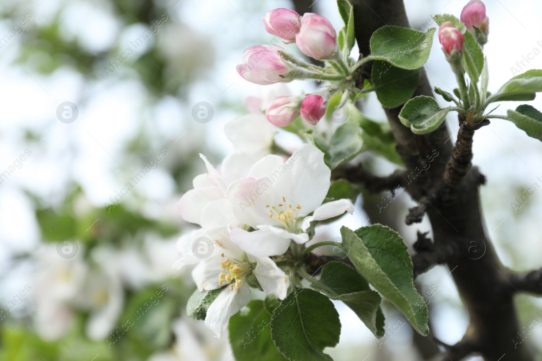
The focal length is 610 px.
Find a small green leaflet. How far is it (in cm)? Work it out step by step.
Position in the image: (387, 269)
Opposite edges: (360, 229), (428, 333)
Size in pixels = √((428 − 360)² + (333 − 229)²) = 124 px
Physical size ≈ 3.4 cm
Depth = focal length × physical size ÷ size in pixels = 610 × 3.4 ÷ 124 = 16.7 cm
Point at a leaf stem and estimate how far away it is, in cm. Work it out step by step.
Position in the image: (318, 245)
Opposite edges: (301, 253), (339, 242)
Size in pixels = √((339 − 301)² + (253 − 242)²) = 40 px
Physical size ≈ 1.2 cm
Depth = focal length × physical size ÷ size in pixels = 610 × 1.2 ÷ 40 = 18.3 cm
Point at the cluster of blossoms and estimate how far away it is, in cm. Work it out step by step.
Position in the image: (253, 225)
Opposite edges: (205, 321), (314, 145)
Size in pixels = √((314 − 205)² + (321 − 145)²) = 207 px
Physical size ≈ 6.3 cm
Depth = focal length × physical size ÷ size in pixels = 610 × 6.3 ÷ 207 = 18.6 cm
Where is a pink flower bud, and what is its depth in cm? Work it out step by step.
Position in the image: (263, 65)
Opposite edges: (238, 65), (289, 67)
Size in pixels = √((289 − 238)² + (67 − 65)²) = 51 px
Physical size ≈ 1.6 cm
Depth = focal length × physical size ÷ size in pixels = 610 × 1.6 ÷ 51 = 19.1 cm
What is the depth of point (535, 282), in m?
0.247
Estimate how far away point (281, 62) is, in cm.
18.8
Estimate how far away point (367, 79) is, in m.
0.198
